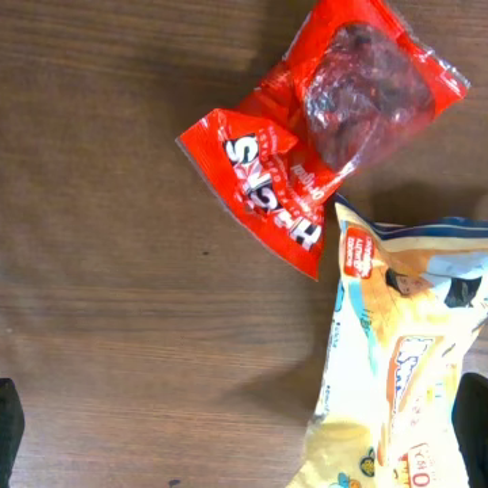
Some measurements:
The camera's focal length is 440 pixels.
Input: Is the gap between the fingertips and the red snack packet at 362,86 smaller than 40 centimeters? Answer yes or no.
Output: Yes
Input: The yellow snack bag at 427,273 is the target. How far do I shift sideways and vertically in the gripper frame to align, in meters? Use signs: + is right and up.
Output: [0.105, -0.050]
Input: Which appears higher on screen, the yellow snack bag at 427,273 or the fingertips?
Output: The yellow snack bag at 427,273
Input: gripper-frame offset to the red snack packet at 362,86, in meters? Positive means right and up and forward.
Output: [0.067, 0.045, 0.185]
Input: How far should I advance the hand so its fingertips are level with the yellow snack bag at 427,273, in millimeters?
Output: 144
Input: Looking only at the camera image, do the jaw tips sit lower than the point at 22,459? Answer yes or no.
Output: No
